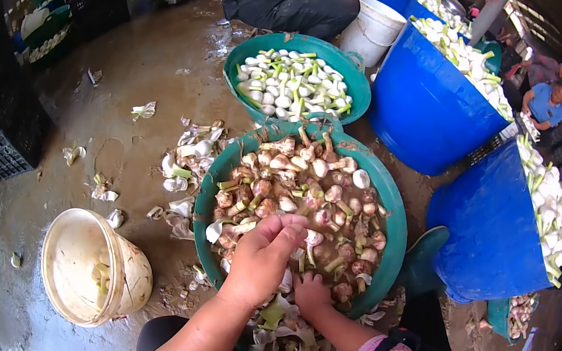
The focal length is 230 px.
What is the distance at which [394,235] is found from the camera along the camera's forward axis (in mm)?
551

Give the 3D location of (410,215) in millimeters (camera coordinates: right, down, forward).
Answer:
(509, 154, 773)

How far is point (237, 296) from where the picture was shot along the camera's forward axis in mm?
180

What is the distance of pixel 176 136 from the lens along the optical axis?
77.2cm

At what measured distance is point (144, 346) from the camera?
0.21m

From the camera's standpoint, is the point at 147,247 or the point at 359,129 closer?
the point at 147,247

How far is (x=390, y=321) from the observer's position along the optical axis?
0.57 m

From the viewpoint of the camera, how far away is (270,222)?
238 mm

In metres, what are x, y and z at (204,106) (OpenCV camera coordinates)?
(-0.316, -0.285, 0.856)

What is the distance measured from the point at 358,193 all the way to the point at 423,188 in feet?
1.40

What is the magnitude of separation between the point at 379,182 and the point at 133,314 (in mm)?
848

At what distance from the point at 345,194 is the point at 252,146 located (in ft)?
0.95

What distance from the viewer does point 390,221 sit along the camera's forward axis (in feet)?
1.91

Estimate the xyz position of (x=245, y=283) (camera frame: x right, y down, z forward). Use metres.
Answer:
(-0.033, 0.097, 0.185)

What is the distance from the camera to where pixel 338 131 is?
0.65 meters

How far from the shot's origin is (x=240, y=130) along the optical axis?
82.7 centimetres

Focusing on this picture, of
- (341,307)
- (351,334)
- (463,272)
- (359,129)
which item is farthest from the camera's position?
(359,129)

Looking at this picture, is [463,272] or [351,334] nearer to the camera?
[351,334]

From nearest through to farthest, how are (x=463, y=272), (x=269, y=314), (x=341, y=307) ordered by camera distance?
1. (x=269, y=314)
2. (x=341, y=307)
3. (x=463, y=272)

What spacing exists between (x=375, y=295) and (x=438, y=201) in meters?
0.52

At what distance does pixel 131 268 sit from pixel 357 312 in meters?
0.53

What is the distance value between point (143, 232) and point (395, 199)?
771 mm
